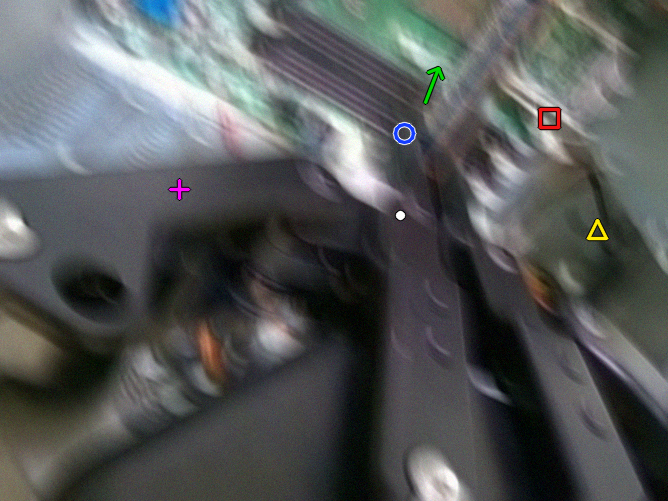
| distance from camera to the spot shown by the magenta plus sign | 9.0 centimeters |
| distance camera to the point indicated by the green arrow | 33.8 centimeters |
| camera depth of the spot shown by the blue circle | 15.1 centimeters |
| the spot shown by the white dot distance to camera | 12.0 centimeters |
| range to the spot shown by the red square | 32.8 centimeters |
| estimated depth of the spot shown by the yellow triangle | 39.5 centimeters |
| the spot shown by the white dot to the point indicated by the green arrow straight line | 24.0 centimeters |
